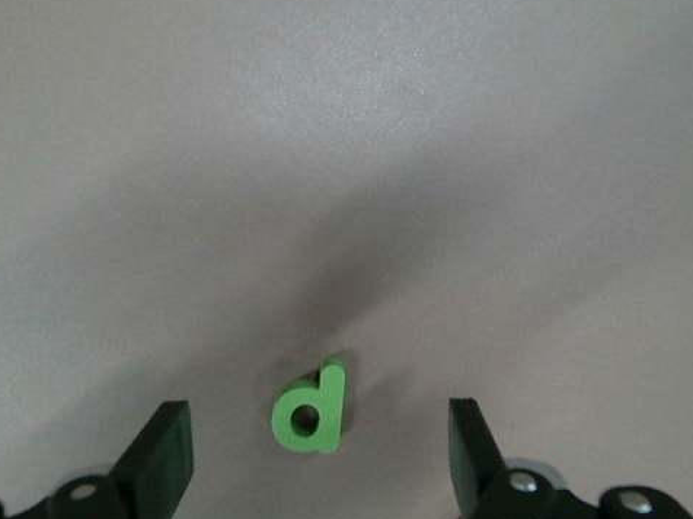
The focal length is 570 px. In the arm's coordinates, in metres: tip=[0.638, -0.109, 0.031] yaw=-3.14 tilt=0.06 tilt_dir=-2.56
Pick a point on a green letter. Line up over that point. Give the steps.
Green letter: at (312, 409)
Spot straight below the gripper: (320, 378)
Gap right in the image ≈ -0.003 m
Gap up in the image ≈ -0.014 m
Image right, in the arm's axes = (cos(yaw), sin(yaw)) = (cos(-3.14), sin(-3.14)) = (-1.000, -0.002)
Image up, in the arm's axes = (-sin(yaw), cos(yaw)) = (0.002, -1.000)
Move = gap right * image right + gap up * image up = -0.003 * (-1.000, -0.002) + (-0.014) * (0.002, -1.000) = (0.003, 0.014) m
Goal = tip + move = (0.638, -0.109) + (0.003, 0.014) = (0.641, -0.095) m
Distance to move = sqrt(0.003^2 + 0.014^2) = 0.014 m
Lined up to begin with (within 0.02 m)? 0.014 < 0.02, so yes
